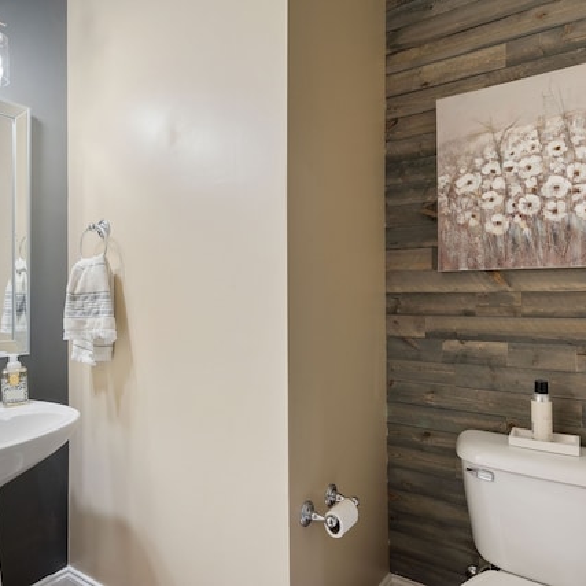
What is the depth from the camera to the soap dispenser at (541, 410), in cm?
133.3
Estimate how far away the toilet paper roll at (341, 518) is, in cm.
122.9
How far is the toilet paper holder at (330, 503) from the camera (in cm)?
123.6
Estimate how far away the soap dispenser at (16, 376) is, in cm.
156.8
